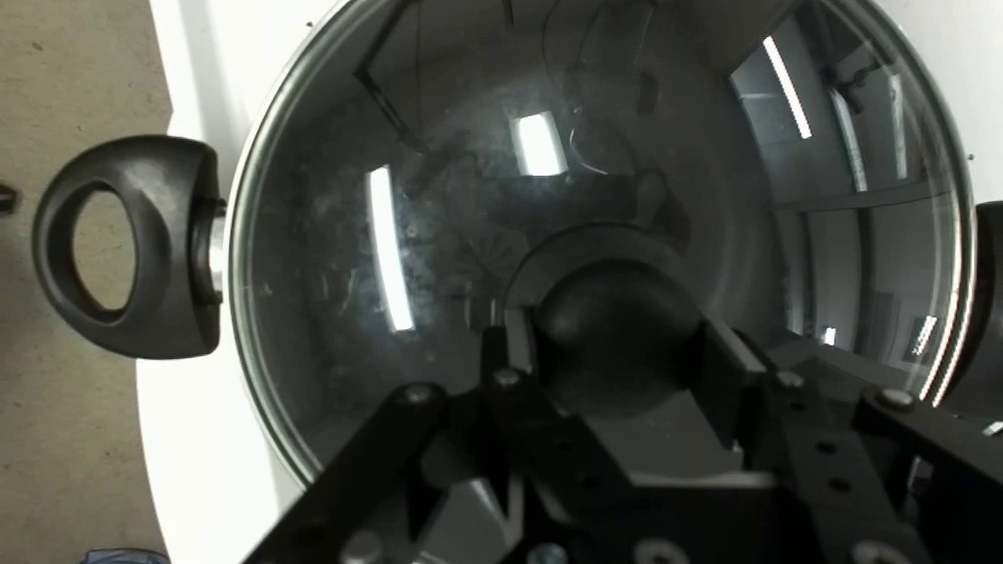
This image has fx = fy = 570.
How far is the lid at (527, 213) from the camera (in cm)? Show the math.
True span ≈ 25.2 cm
Endpoints: (231, 254), (957, 154)
Span in the image = √((957 − 231)² + (254 − 154)²) = 733 px
Depth = focal length × true span / span in the image = 570 × 25.2 / 733 = 19.6 cm
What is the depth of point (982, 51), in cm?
29.4
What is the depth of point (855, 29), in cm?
18.8
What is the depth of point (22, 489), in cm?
112.2
